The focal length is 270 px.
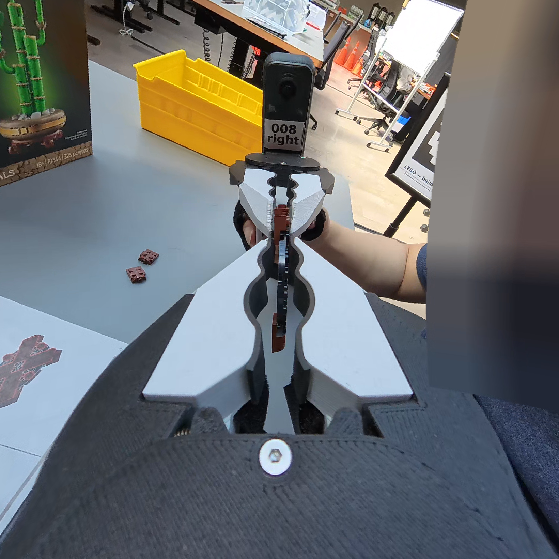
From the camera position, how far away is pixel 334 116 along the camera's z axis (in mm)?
3898

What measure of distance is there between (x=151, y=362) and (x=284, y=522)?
0.05 meters

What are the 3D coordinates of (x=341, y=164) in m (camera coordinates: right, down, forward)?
(0.663, -1.217, 2.830)

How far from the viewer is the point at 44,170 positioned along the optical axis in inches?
14.19

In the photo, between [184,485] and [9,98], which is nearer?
[184,485]

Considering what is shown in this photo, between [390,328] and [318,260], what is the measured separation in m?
0.04

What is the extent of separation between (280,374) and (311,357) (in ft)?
0.83

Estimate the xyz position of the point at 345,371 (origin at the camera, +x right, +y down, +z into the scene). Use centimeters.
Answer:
(1.7, 2.3, 7.1)

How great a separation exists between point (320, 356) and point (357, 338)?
0.51 inches

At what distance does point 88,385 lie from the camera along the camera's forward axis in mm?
241

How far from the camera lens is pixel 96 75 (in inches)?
22.47

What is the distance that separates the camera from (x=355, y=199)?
2411 millimetres

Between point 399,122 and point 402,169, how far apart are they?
3.97 meters

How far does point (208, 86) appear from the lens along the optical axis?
0.61 metres

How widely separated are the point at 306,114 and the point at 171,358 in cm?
25.3

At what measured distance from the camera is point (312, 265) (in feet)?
0.36

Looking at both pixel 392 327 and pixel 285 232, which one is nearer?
pixel 392 327

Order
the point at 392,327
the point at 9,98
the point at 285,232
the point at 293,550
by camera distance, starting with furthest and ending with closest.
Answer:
the point at 9,98 → the point at 285,232 → the point at 392,327 → the point at 293,550

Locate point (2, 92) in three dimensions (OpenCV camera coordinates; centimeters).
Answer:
(-27.6, -18.7, 27.0)

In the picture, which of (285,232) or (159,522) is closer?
(159,522)

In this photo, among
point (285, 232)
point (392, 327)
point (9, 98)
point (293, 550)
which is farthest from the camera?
point (9, 98)

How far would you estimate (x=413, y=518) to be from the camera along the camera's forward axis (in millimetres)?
44

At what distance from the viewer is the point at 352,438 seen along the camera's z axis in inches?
2.14
